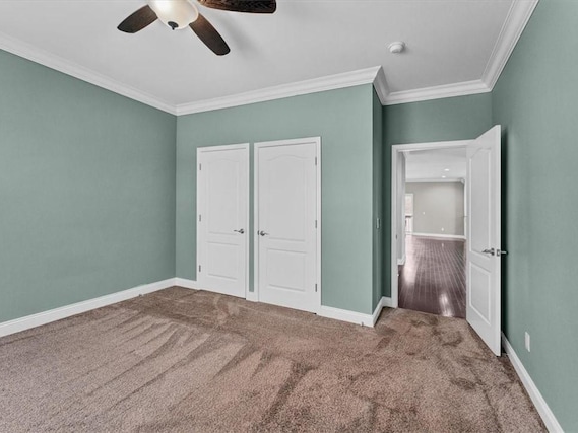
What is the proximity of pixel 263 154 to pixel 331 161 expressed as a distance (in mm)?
933

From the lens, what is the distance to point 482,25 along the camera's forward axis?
2366 millimetres

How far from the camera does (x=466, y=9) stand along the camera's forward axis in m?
2.17

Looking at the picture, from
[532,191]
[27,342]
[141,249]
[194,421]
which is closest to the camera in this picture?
[194,421]

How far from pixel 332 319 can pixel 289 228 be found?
1185 millimetres

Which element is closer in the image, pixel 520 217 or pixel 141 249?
pixel 520 217

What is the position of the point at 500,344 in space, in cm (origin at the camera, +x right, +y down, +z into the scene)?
(186, 113, 260)

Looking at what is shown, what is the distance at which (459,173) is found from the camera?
11106mm

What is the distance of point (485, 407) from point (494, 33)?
2844 millimetres

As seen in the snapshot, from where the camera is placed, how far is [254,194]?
3861 mm

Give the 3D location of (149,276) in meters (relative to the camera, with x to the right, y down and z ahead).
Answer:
(-1.98, 0.85, 4.15)

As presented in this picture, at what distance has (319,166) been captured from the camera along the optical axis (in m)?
3.45

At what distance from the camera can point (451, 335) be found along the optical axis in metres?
2.95

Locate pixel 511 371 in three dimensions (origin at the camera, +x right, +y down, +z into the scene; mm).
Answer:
(1727, 1207, 2297)

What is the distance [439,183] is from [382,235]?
1113 cm

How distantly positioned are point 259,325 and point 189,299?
126 cm

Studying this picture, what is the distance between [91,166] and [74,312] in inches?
65.8

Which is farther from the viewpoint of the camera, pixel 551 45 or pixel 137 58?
pixel 137 58

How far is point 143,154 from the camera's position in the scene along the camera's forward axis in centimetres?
404

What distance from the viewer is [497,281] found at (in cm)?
256

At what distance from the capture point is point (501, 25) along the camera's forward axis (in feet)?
7.70

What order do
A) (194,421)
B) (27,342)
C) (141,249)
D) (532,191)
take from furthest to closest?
(141,249)
(27,342)
(532,191)
(194,421)

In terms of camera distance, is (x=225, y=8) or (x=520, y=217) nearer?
(x=225, y=8)
